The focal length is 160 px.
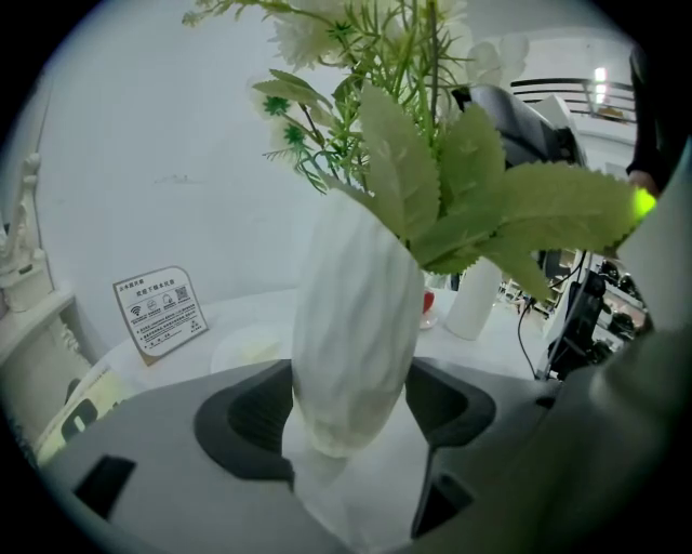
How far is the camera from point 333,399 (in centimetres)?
7.8

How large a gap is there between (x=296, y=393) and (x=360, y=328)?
0.069m

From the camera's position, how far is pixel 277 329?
10.27 inches

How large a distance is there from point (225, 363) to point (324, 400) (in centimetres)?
18.4

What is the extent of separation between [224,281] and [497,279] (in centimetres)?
64.7

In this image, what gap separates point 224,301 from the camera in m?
0.321

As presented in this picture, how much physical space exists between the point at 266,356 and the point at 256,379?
6.35 inches

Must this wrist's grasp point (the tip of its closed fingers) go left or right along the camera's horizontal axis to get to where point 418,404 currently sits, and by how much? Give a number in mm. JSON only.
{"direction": "right", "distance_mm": 38}

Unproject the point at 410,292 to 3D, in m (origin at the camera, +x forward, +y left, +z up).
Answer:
(0.076, -0.030, -0.007)

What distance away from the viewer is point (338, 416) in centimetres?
8.0

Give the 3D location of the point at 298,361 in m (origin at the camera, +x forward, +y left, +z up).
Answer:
(0.085, 0.028, -0.048)

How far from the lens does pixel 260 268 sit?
39.3 cm

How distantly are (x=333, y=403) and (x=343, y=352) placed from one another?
0.036 meters

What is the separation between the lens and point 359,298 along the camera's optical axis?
0.070 meters

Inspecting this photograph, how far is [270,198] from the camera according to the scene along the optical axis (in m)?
0.349

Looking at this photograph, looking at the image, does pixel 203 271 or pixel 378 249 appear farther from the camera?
pixel 203 271

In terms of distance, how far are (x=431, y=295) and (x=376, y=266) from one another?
1.208 ft

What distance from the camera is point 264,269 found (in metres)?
0.399

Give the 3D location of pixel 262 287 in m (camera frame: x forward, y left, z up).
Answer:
(0.410, 0.232, -0.023)

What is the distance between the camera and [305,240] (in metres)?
0.429

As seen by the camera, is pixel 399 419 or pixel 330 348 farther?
pixel 399 419

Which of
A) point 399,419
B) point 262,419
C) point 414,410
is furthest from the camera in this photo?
point 399,419

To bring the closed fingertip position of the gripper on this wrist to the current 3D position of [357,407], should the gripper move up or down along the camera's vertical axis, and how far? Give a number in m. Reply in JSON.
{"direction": "down", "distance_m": 0.021}

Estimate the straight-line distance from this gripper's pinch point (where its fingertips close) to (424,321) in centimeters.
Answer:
31.4

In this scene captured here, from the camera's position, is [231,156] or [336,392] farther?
[231,156]

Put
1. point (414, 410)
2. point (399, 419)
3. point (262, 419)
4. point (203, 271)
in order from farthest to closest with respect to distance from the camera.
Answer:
point (203, 271) > point (399, 419) > point (414, 410) > point (262, 419)

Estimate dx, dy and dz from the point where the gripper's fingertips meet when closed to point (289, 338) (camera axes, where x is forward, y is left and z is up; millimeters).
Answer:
(138, 104, -44)
